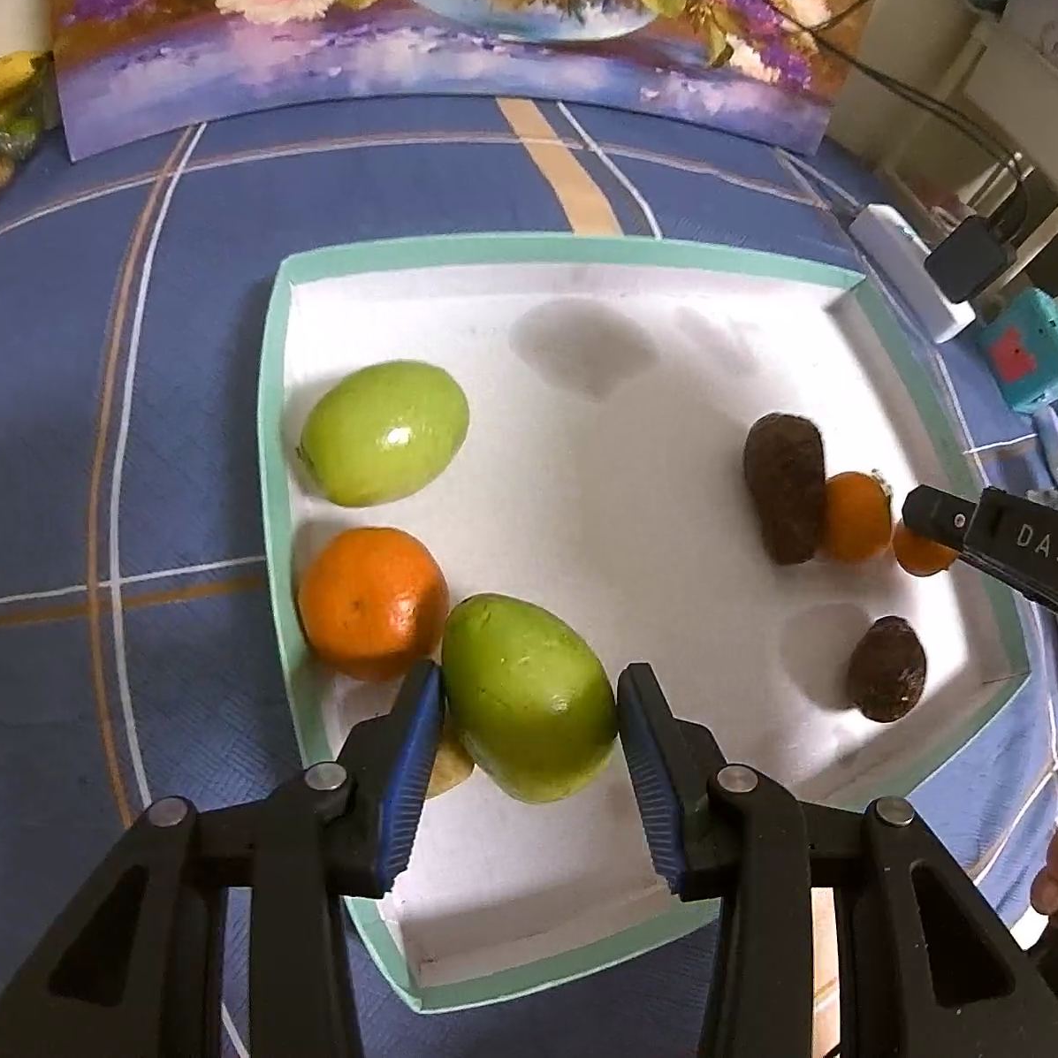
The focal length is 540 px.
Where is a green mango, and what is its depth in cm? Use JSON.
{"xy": [527, 688], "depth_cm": 10.4}
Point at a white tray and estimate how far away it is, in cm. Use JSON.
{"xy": [615, 369], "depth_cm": 20.1}
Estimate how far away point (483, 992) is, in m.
0.10
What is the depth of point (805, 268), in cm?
22.4
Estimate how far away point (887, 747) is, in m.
0.17
